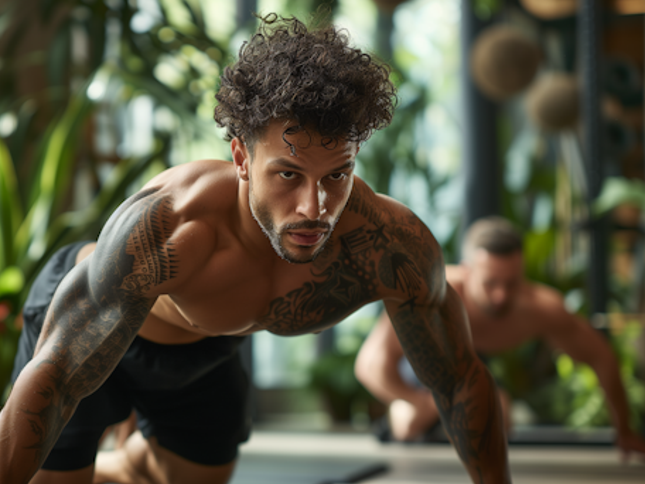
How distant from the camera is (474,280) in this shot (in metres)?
3.03

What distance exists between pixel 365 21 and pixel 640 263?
230cm

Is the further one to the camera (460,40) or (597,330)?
(460,40)

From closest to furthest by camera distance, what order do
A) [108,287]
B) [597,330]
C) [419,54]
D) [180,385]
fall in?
[108,287] < [180,385] < [597,330] < [419,54]

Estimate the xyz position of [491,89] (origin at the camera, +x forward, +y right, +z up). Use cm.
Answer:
(362, 74, 67)

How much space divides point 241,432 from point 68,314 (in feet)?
2.61

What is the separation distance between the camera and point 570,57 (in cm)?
525

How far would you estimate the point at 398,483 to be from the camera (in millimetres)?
2364

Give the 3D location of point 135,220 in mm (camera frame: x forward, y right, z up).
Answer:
(1163, -271, 32)

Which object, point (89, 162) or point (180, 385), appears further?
point (89, 162)

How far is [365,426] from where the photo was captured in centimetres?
449

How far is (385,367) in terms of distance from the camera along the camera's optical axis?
2809 millimetres

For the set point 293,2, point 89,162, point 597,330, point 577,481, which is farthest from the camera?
point 293,2

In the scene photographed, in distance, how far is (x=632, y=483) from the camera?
238cm

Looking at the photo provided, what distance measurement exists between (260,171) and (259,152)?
0.09 ft

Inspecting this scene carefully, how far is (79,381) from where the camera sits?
1126 millimetres

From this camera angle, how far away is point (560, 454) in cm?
310

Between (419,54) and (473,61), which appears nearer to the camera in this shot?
(473,61)

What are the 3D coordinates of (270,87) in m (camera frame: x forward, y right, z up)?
(1.10, -0.07, 0.21)

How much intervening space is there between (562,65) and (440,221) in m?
1.52

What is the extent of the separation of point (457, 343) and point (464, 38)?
330 centimetres

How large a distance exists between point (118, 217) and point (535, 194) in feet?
15.3

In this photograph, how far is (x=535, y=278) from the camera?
436 centimetres
